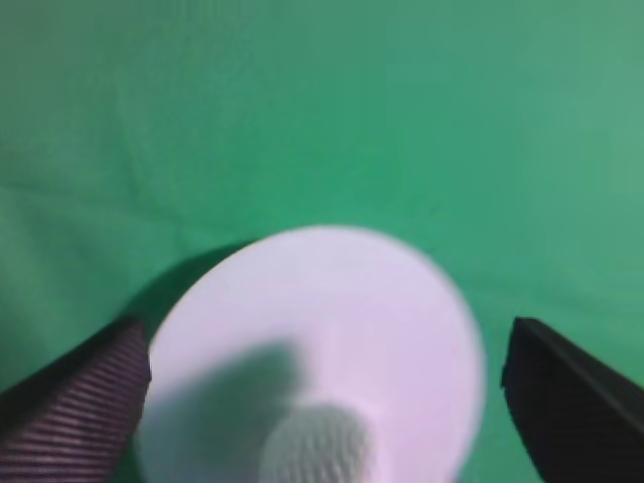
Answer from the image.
From the camera's viewpoint, the farther of the surface at (259, 142) and the surface at (565, 433) is the surface at (259, 142).
In this photo, of the surface at (62, 365) and the surface at (475, 374), the more distant one is the surface at (475, 374).
The surface at (299, 188) sits 18.1 centimeters from the camera.
